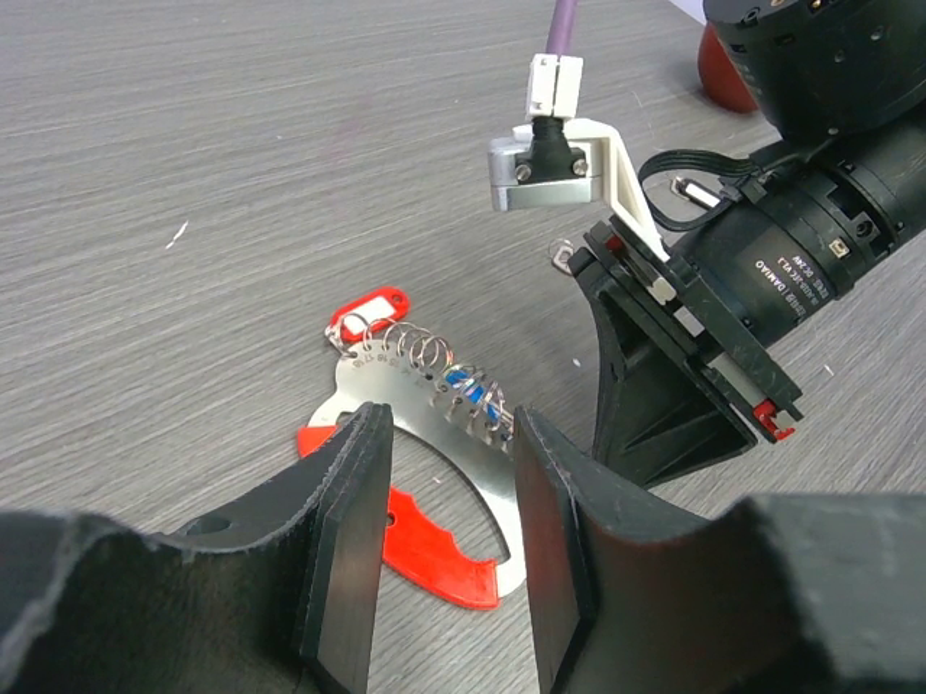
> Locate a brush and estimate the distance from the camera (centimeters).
There isn't a brush in this view.
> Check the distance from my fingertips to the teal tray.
This image doesn't seem to have a teal tray in it.
